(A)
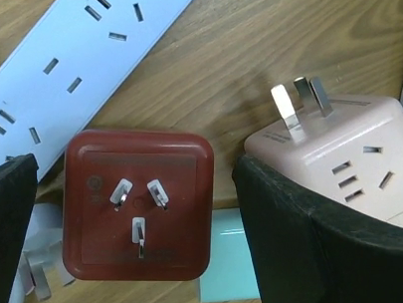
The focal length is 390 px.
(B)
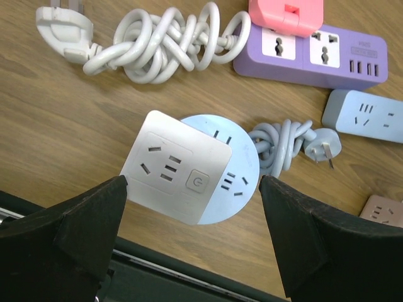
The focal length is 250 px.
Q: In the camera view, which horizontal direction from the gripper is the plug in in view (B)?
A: Left.
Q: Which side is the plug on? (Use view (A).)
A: Right.
